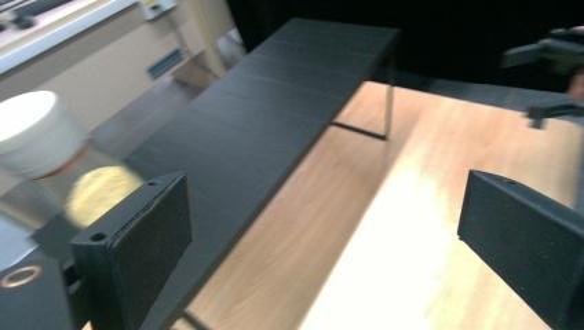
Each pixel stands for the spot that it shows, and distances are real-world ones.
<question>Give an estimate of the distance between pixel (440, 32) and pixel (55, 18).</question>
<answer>~1.76 m</answer>
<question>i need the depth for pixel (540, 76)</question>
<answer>~1.33 m</answer>
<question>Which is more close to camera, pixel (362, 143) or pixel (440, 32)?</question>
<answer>pixel (362, 143)</answer>
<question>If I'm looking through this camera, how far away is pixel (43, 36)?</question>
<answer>~1.32 m</answer>
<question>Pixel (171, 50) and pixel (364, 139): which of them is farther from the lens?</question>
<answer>pixel (171, 50)</answer>
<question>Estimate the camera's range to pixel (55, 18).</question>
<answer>~1.35 m</answer>
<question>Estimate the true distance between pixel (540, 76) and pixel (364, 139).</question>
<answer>~1.17 m</answer>
